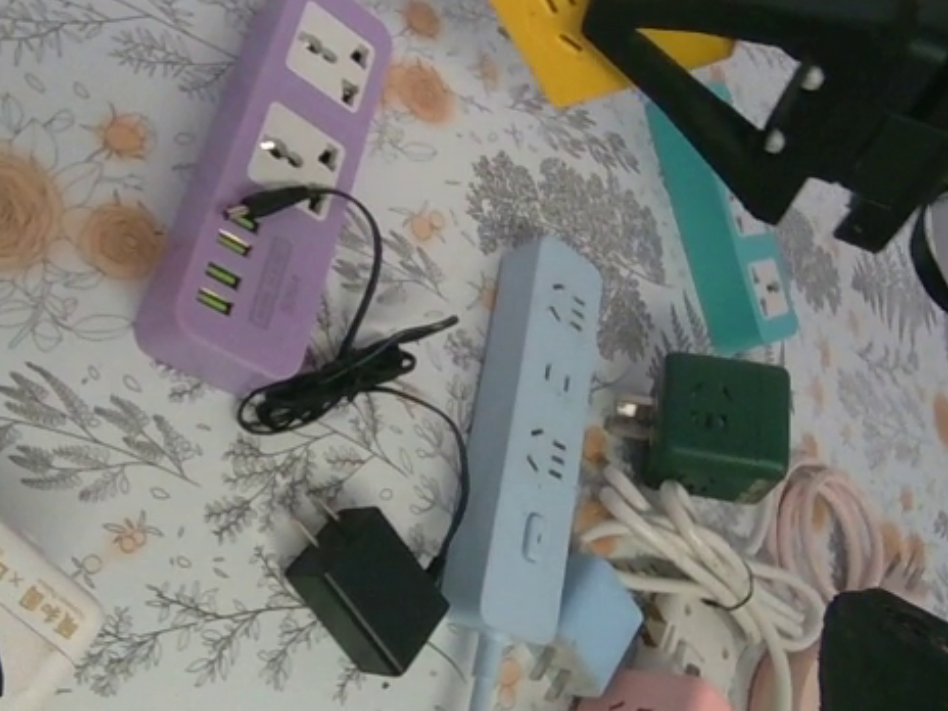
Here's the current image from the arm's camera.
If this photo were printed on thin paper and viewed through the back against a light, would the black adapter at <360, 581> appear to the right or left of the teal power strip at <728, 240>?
right
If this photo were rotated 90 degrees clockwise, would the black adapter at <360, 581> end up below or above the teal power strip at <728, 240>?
above
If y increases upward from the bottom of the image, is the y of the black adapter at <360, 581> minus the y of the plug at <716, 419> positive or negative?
negative
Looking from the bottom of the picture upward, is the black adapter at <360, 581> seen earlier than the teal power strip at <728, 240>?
yes
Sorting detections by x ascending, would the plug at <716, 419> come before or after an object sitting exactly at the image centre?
after
